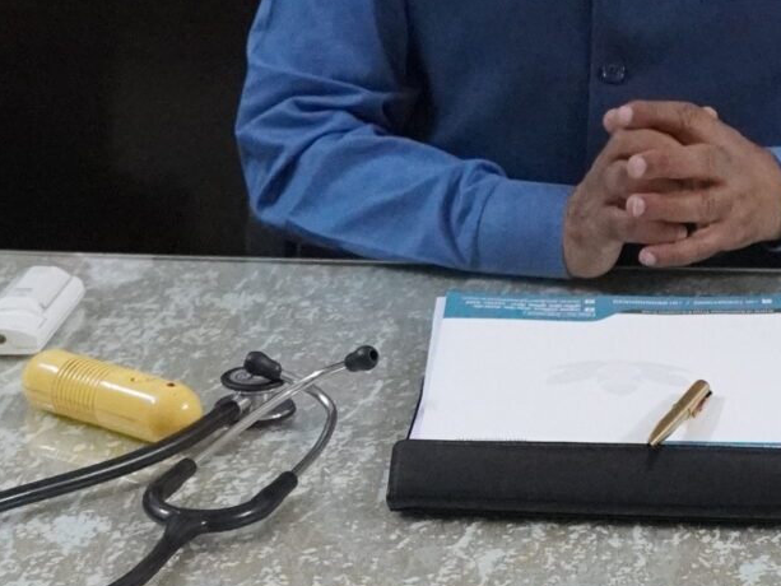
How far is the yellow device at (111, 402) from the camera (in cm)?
112.3
